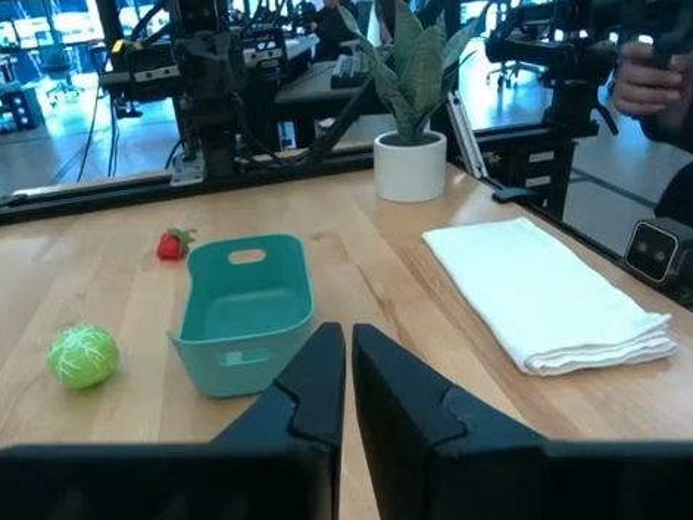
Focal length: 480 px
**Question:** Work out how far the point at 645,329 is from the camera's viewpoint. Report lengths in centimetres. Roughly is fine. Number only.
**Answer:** 36

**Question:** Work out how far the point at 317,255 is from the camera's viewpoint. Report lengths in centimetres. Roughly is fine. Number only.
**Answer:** 53

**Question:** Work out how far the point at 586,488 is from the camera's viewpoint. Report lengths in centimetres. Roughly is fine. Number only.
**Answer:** 4

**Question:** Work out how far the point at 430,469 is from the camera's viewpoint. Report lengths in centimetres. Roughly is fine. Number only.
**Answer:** 6

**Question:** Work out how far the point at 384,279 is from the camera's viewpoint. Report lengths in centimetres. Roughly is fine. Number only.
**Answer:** 48

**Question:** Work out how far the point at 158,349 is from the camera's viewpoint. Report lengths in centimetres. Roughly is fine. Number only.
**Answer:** 40

